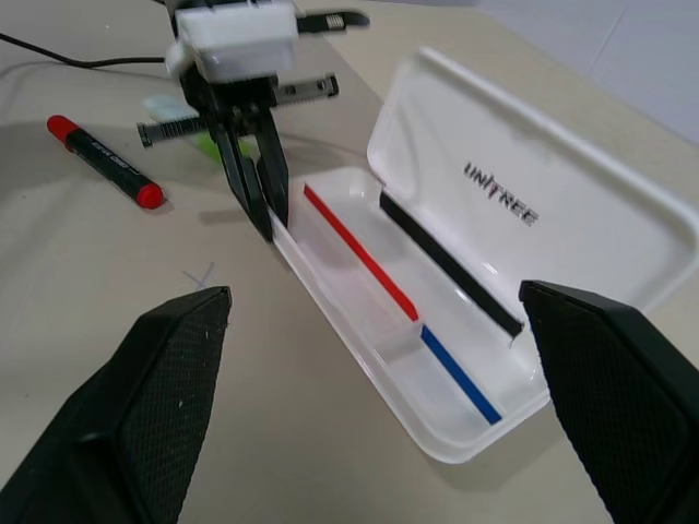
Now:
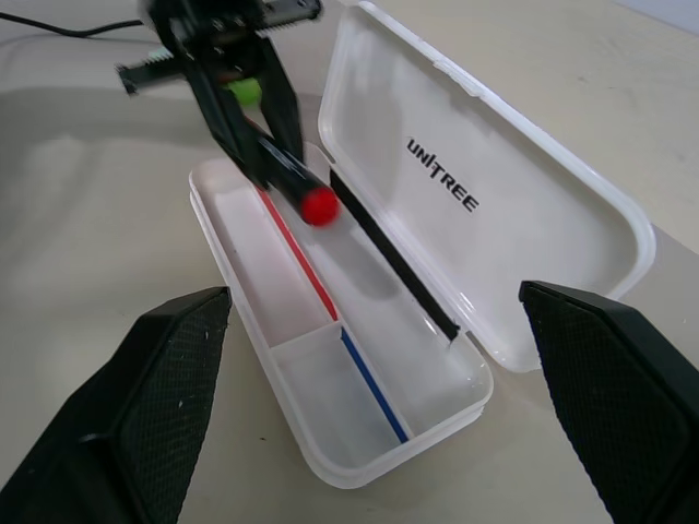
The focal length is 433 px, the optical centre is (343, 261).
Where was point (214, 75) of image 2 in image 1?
moved
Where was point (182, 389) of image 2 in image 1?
on the gripper
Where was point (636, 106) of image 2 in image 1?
hidden
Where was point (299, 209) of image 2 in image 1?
moved
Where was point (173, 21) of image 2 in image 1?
moved
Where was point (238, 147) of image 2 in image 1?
moved
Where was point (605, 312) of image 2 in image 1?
on the gripper
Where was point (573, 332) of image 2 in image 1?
on the gripper
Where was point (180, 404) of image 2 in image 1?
on the gripper
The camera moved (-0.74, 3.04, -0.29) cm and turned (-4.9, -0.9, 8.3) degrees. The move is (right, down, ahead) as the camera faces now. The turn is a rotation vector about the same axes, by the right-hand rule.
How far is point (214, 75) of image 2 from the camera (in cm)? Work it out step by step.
Same point in image 1: it moved, so can't triangulate
Depth ~ 20.5 cm
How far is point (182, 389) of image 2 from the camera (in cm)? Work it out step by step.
Same point in image 1: it moves with the camera, so can't triangulate
Depth ~ 7.5 cm
